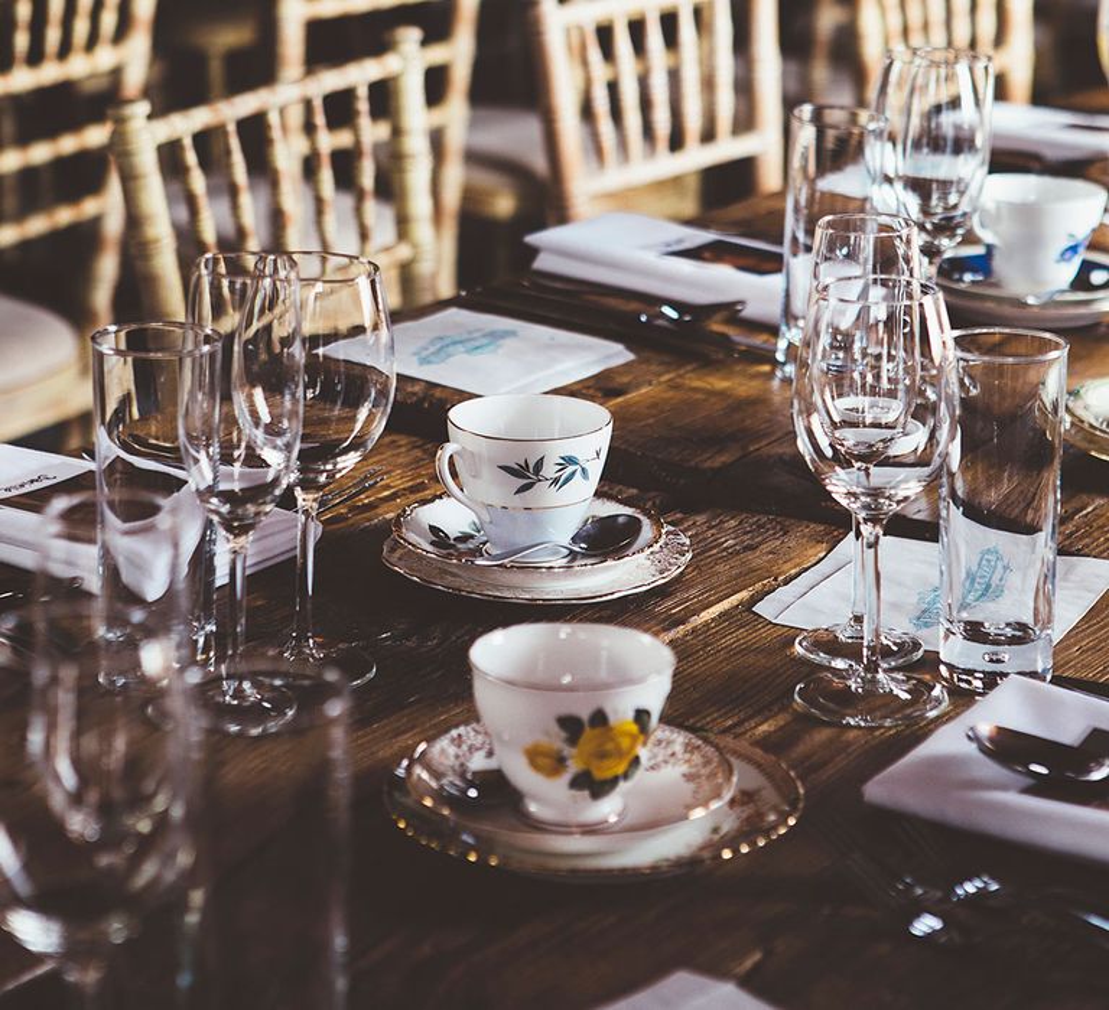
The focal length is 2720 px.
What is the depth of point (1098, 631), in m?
1.280
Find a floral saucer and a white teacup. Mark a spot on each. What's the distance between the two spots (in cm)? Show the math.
Floral saucer: pixel (643, 843), depth ≈ 105.4 cm
White teacup: pixel (571, 713), depth ≈ 103.8 cm
Difference in the image plane ≈ 5.9 cm
Depth difference = 105.4 − 103.8 = 1.6 cm
Distance = √(difference in the image plane² + depth difference²) = √(5.9² + 1.6²) = 6.1 cm
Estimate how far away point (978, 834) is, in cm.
108.9
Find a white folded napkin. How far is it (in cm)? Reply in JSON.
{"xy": [654, 263], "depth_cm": 176.6}
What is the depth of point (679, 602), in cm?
130.4
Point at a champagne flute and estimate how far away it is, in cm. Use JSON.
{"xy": [244, 445], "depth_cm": 121.5}
